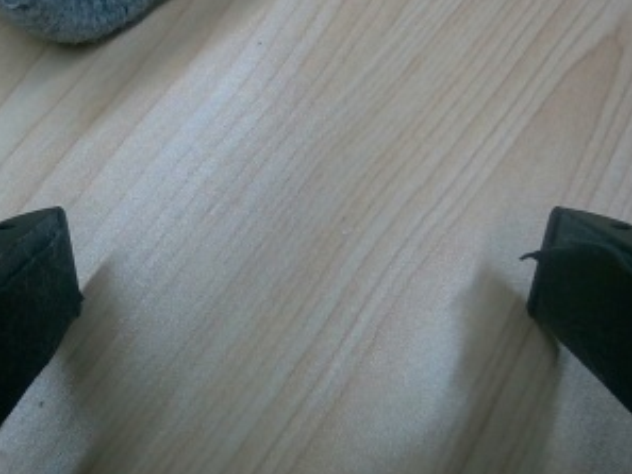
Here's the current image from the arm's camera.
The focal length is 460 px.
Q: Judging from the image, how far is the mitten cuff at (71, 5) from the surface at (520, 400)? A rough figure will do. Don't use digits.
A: one hundred thirty millimetres
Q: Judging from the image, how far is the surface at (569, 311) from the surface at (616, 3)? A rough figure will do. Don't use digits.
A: one hundred six millimetres
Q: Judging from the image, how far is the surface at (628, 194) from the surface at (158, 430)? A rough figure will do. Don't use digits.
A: one hundred sixteen millimetres
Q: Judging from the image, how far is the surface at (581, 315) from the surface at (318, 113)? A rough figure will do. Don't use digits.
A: seventy millimetres
